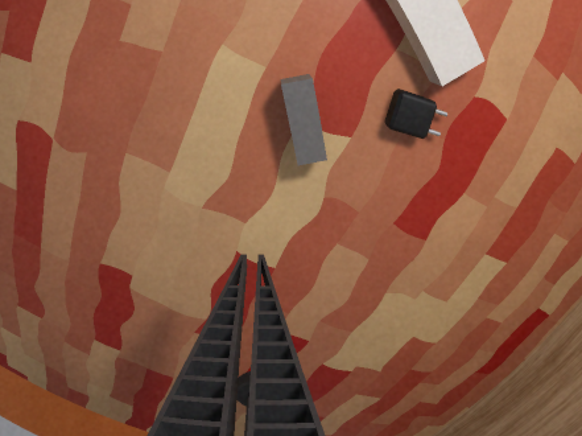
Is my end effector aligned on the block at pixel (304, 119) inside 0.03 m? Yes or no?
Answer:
No
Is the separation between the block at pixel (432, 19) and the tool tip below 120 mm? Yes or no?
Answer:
No
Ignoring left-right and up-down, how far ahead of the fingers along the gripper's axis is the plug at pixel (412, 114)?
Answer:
12.5 cm
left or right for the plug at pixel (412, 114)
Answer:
Right
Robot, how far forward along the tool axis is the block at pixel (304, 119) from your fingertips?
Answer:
11.5 cm
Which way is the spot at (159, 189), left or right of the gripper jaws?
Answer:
Left
